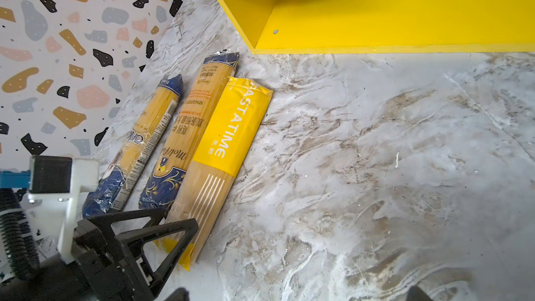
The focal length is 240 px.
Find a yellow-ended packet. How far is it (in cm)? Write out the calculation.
Pixel: (226, 140)
Edge pixels: (190, 161), (233, 181)
Size in the image = sqrt((233 - 190)^2 + (181 - 161)^2) = 47 px
Real size: about 7.2 cm
Distance = focal length * real size / size in the image = 240 * 7.2 / 47 = 36.8 cm
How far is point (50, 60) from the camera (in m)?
0.50
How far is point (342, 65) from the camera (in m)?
0.35
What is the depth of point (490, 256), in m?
0.21
